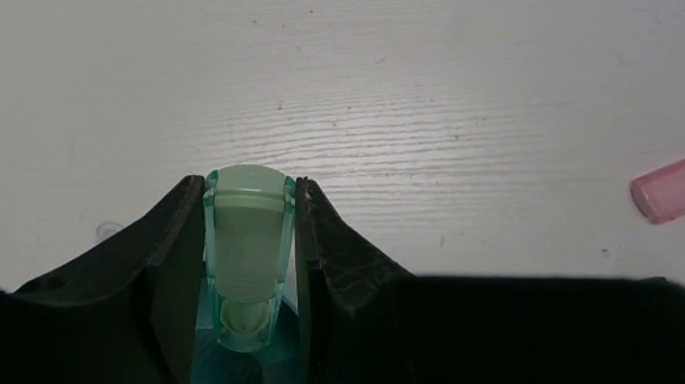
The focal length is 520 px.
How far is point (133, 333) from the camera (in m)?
0.067
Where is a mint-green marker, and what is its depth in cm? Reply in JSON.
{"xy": [248, 199], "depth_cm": 13.9}
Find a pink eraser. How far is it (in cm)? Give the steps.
Pixel: (667, 192)
Edge pixels: (663, 167), (682, 215)
Span in pixels = sqrt((682 - 663)^2 + (215 - 167)^2) = 52 px
Actual span: about 2.8 cm
Distance from the camera = focal length * actual span / span in pixels = 520 * 2.8 / 52 = 28.0 cm
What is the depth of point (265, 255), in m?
0.145
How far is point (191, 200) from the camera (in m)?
0.122
